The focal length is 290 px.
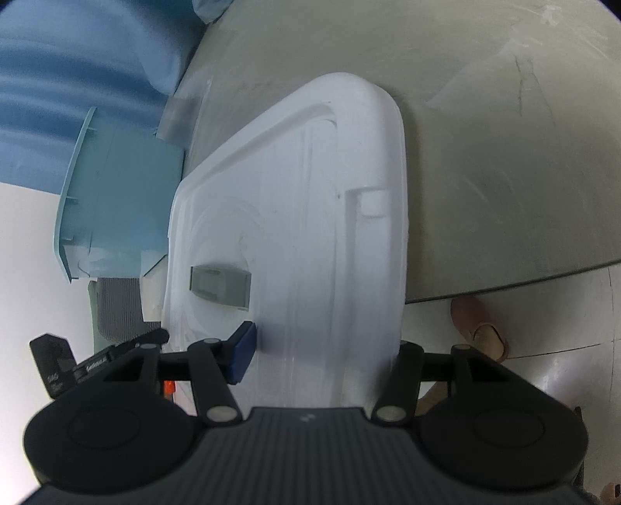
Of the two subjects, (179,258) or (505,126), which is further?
(179,258)

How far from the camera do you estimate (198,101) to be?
0.408 m

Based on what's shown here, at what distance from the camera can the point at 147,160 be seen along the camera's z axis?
343 mm

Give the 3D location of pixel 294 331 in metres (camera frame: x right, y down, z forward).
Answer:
(-0.007, 0.033, 0.132)

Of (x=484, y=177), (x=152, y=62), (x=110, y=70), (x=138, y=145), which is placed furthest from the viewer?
(x=110, y=70)

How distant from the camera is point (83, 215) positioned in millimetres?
264

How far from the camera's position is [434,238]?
109 mm

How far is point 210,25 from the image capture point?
0.530 metres

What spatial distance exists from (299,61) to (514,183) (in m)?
0.195

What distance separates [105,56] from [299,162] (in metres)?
0.926

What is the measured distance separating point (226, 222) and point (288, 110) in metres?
0.091

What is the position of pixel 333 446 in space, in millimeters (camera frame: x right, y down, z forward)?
(5, 35, 46)

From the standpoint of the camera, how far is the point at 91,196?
0.274 metres

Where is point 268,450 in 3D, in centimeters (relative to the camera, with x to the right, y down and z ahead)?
(-0.8, 3.5, 4.5)

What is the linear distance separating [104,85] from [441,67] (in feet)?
3.382

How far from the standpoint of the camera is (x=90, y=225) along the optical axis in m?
0.271

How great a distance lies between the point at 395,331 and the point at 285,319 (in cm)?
6.0

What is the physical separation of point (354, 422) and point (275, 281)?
10.1 centimetres

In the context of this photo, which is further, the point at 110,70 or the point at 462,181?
the point at 110,70

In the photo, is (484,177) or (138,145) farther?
(138,145)

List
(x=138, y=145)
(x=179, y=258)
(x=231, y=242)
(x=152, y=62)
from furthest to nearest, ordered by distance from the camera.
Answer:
1. (x=152, y=62)
2. (x=138, y=145)
3. (x=179, y=258)
4. (x=231, y=242)

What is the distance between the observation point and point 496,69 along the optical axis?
0.281ft

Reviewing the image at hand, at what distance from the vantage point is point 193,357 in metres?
0.084
